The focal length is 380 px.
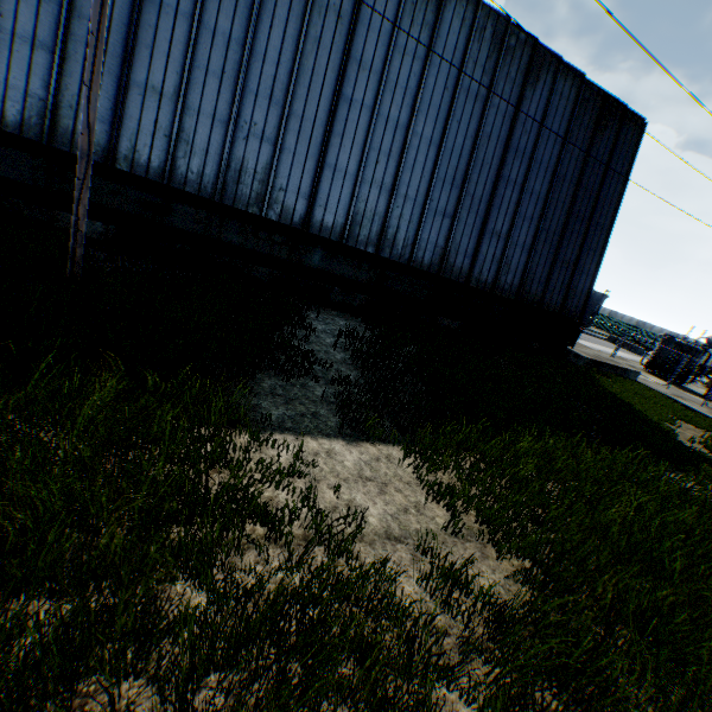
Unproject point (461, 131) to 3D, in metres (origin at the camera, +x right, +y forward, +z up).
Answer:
(3.99, 14.43, 8.56)

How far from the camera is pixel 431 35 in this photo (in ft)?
43.5

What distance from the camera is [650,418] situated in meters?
13.6

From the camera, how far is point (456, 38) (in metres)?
13.6

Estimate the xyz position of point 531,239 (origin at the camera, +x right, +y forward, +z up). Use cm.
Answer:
(770, 1676, 515)

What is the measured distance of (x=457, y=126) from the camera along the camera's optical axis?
47.0 ft

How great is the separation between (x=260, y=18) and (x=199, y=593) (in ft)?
47.8

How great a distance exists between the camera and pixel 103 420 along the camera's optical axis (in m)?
4.19

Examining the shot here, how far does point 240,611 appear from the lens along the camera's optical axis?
9.10 feet

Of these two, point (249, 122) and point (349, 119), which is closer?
point (249, 122)

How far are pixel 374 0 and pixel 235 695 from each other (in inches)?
670

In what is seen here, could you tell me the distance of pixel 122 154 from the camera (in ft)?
35.0

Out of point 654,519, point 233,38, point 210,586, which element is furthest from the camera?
point 233,38

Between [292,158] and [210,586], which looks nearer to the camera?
[210,586]

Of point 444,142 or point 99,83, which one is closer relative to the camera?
point 99,83

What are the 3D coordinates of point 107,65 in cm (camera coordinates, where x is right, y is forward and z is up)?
(-671, 1014, 782)

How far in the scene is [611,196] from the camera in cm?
1804

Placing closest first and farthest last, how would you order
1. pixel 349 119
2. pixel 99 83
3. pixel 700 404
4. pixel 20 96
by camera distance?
pixel 99 83 → pixel 20 96 → pixel 349 119 → pixel 700 404

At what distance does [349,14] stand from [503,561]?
50.9 ft

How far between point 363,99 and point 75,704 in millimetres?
15235

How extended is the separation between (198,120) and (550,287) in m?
15.7

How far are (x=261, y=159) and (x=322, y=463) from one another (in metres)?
10.6

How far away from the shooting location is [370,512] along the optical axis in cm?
465
